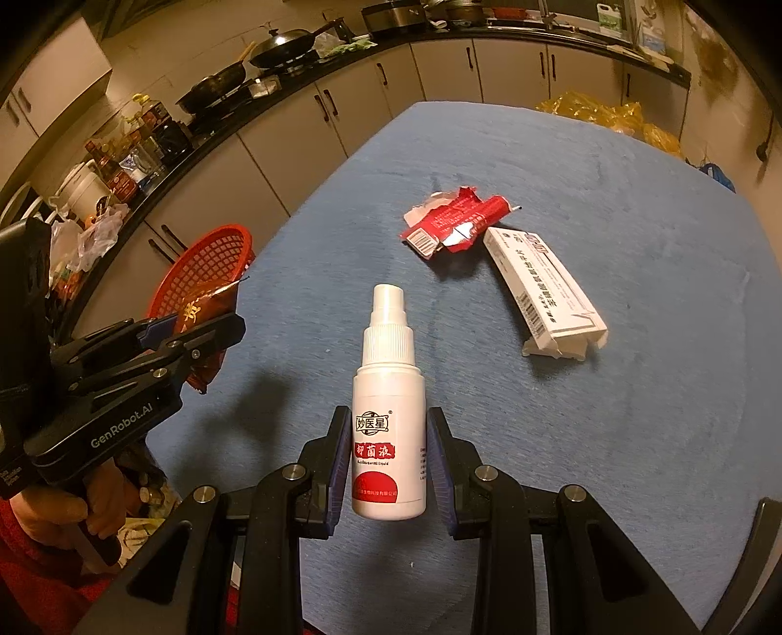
[request] If a fog effect that thickens with distance were added to this image, which of the torn red wrapper or the spray bottle near (389, 397) would stay more clearly visible?
[reply] the spray bottle
[request] Suppose we store range-from-camera for the torn red wrapper and the spray bottle near (389, 397). Which gets the maximum of the two ranges, the torn red wrapper or the spray bottle near (389, 397)?
[reply] the torn red wrapper
[request] Would the white box near (563, 320) appear on the right or left if this photo were shown unmirrored?
[reply] right
